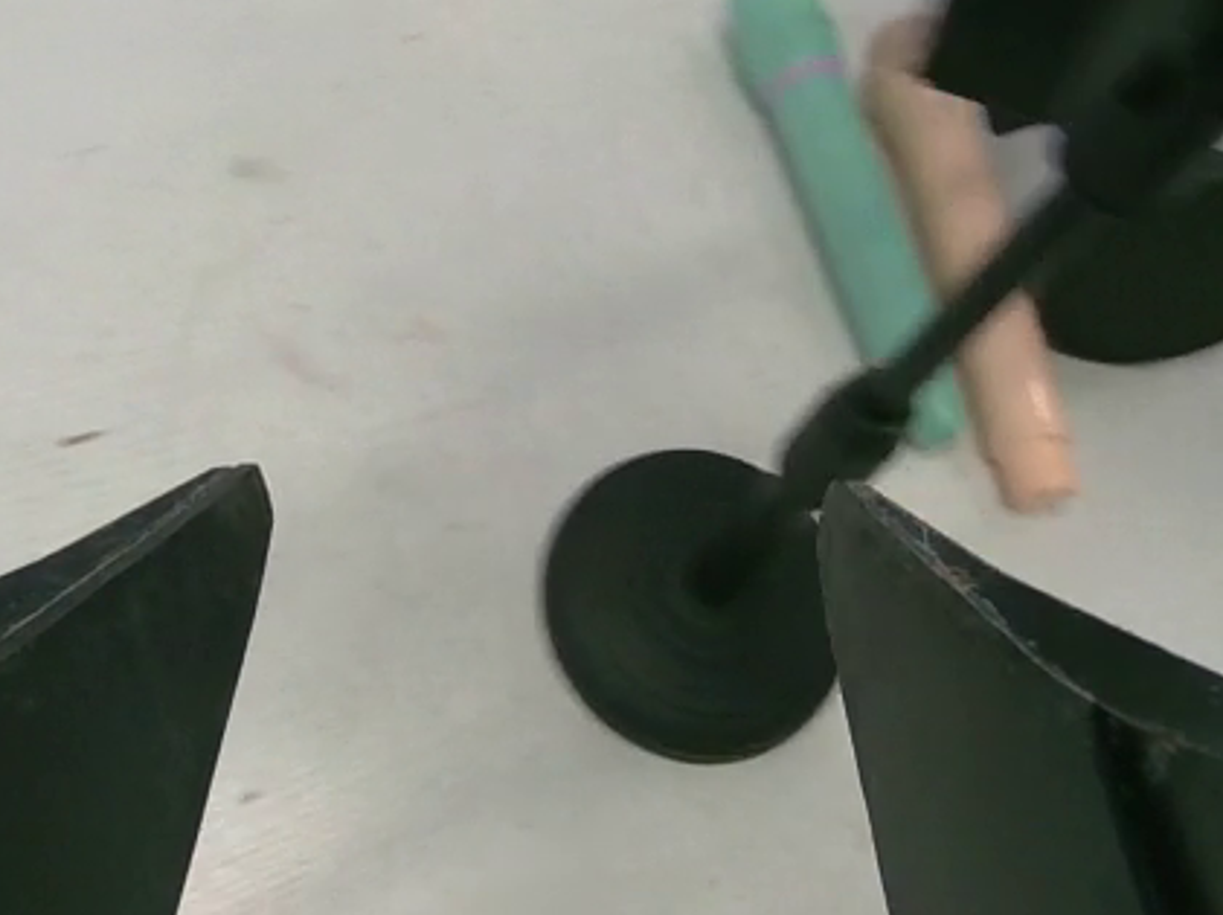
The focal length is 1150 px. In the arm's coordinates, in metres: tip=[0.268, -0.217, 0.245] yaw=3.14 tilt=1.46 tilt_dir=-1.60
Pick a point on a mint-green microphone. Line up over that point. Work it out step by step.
Mint-green microphone: pixel (785, 39)
Where the gripper would land: (387, 839)
Offset right in the picture ~ 0.137 m
Offset up in the picture ~ 0.332 m
Picture right, in the arm's axes = (cos(yaw), sin(yaw)) = (cos(3.14), sin(3.14)) = (-1.000, 0.002)
Picture up, in the arm's axes = (-sin(yaw), cos(yaw)) = (-0.002, -1.000)
Move = offset right * picture right + offset up * picture up = 0.137 * (-1.000, 0.002) + 0.332 * (-0.002, -1.000) = (-0.138, -0.332) m
New position = tip + move = (0.268, -0.217) + (-0.138, -0.332) = (0.130, -0.549) m
Distance to move = sqrt((-0.138)**2 + (-0.332)**2) = 0.360 m
Lined up before moving (within 0.02 m)? 0.360 >= 0.02, so no
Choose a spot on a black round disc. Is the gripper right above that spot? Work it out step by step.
Black round disc: pixel (701, 684)
Where the gripper would land: (387, 839)
Offset right in the picture ~ 0.096 m
Offset up in the picture ~ 0.051 m
Picture right, in the arm's axes = (cos(yaw), sin(yaw)) = (cos(3.14), sin(3.14)) = (-1.000, 0.002)
Picture up, in the arm's axes = (-sin(yaw), cos(yaw)) = (-0.002, -1.000)
Move = offset right * picture right + offset up * picture up = 0.096 * (-1.000, 0.002) + 0.051 * (-0.002, -1.000) = (-0.096, -0.051) m
New position = tip + move = (0.268, -0.217) + (-0.096, -0.051) = (0.172, -0.268) m
Distance to move = sqrt((-0.096)**2 + (-0.051)**2) = 0.109 m
Lined up (within 0.02 m)? 0.109 >= 0.02, so no
